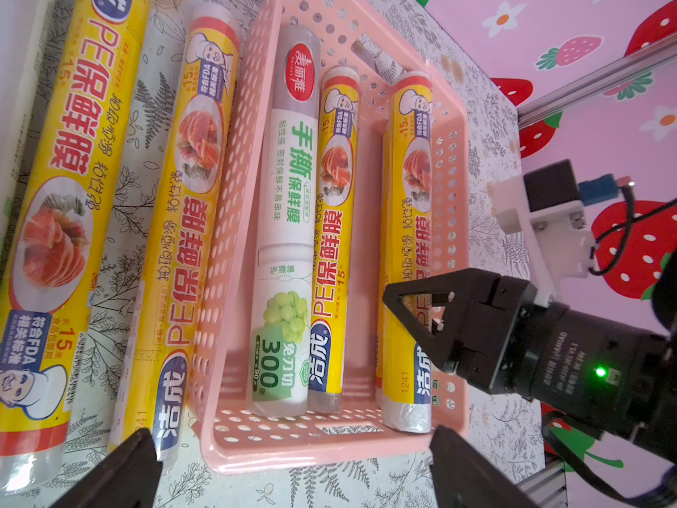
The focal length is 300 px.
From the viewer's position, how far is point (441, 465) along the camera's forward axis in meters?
0.089

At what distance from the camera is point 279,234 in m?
0.224

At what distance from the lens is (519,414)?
0.539 meters

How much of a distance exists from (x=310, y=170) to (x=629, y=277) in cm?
67.4

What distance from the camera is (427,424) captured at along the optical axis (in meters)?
0.252

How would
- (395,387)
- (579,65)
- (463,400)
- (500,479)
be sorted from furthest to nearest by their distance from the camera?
(579,65)
(463,400)
(395,387)
(500,479)

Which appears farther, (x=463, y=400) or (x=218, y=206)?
(x=463, y=400)

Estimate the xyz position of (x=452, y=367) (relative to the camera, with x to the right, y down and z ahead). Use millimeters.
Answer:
(74, 72, 210)

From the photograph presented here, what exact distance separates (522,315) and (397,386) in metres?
0.107

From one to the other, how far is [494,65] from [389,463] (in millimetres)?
705

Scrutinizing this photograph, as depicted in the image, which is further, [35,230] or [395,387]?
[395,387]

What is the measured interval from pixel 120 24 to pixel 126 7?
0.53 inches

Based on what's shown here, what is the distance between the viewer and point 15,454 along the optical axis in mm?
118

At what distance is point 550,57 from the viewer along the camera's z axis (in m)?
0.655

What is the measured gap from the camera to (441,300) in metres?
0.245

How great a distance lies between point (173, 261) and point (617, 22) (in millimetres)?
802

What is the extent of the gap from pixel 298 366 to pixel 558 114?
0.825m

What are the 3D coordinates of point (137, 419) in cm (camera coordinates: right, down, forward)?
(-11.6, 8.9, 15.5)

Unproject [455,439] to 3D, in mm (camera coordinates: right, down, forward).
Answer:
(32, 49, 87)

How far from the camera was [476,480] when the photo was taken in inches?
2.88

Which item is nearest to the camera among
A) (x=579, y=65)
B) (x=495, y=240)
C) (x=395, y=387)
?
(x=395, y=387)

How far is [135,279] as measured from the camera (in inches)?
7.57

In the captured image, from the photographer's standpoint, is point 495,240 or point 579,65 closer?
point 495,240
